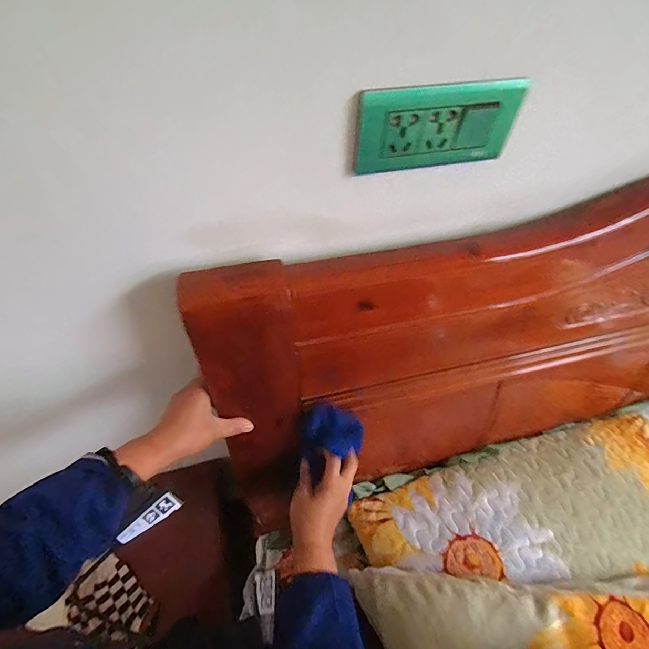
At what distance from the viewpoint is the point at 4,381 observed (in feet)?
1.472

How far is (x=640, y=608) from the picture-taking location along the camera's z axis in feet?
1.595

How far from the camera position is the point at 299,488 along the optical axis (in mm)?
461

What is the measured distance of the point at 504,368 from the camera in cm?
53.4

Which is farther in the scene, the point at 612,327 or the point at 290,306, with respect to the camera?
the point at 612,327

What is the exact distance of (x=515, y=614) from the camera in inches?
18.58

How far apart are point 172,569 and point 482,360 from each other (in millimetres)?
694

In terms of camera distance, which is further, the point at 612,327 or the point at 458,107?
the point at 612,327

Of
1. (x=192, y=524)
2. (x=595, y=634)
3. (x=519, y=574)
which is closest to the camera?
(x=595, y=634)

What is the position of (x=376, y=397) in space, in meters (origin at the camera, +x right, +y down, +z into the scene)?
(0.073, 0.102, 0.504)

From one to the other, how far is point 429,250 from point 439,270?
26 mm

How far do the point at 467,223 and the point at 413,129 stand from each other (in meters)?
0.153

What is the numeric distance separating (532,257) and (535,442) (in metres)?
0.422

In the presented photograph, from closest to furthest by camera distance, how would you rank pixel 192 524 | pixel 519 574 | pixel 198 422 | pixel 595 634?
1. pixel 198 422
2. pixel 595 634
3. pixel 519 574
4. pixel 192 524

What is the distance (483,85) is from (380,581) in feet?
2.090

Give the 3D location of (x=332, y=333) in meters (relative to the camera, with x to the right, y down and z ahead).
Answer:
(0.009, 0.011, 0.423)

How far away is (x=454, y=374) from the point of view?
0.517 m

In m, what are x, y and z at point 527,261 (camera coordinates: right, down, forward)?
(0.243, -0.075, 0.430)

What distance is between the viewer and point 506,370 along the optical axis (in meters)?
0.535

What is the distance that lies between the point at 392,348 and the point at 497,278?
0.494ft

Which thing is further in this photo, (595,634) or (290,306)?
(595,634)

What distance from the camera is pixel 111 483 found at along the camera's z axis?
0.354 meters

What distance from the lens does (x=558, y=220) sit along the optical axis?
1.452 ft
